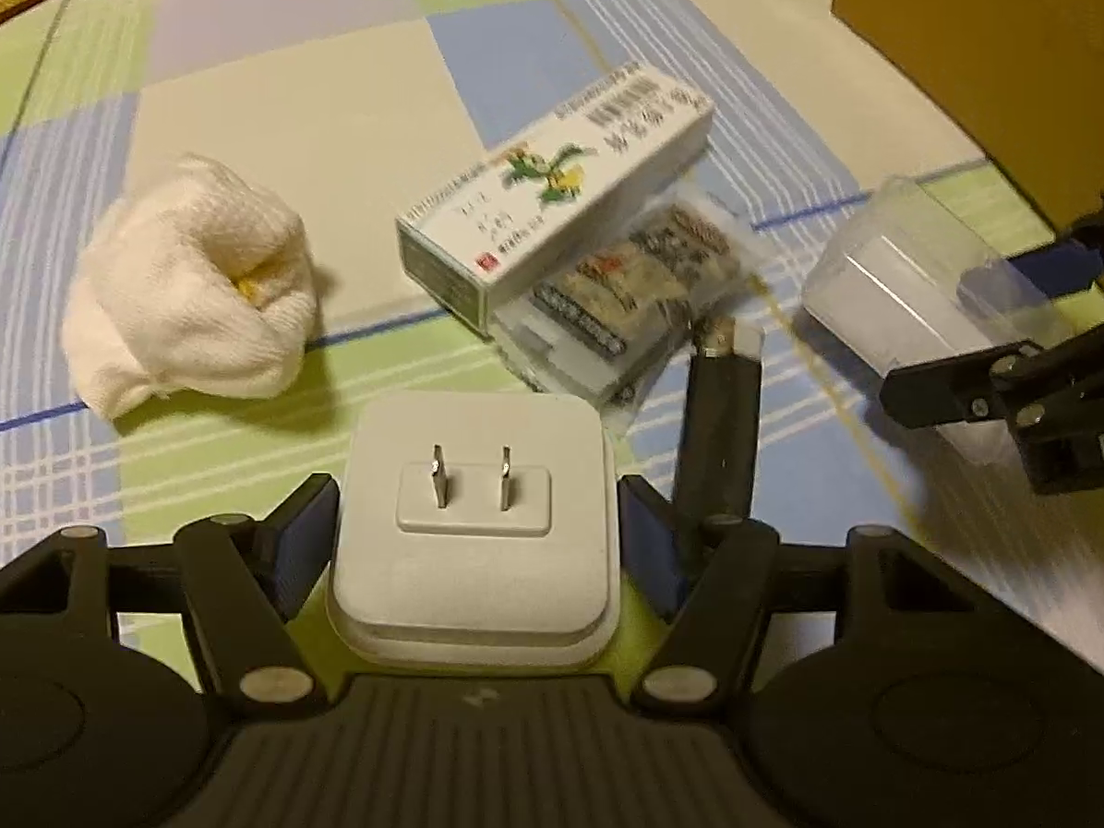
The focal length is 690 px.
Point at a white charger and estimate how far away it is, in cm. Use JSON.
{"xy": [462, 558], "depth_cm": 12.7}
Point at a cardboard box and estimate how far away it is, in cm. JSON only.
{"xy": [1032, 12], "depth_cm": 21.0}
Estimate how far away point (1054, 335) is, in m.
0.158
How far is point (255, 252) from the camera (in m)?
0.184
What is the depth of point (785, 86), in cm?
29.4
